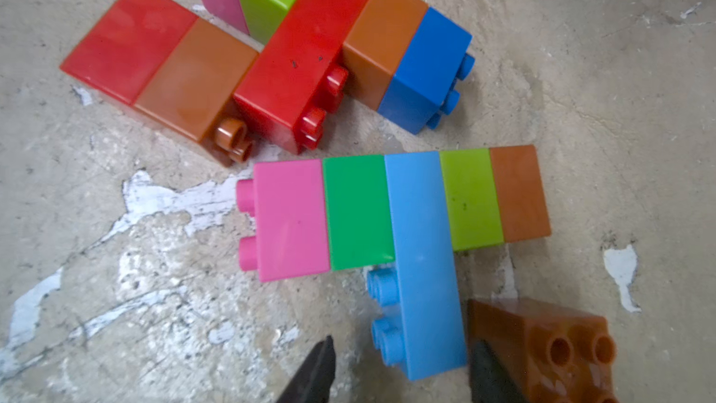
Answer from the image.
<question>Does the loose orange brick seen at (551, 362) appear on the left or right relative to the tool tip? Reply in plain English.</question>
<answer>To grasp the loose orange brick seen at (551, 362), the jaws have to slide right.</answer>
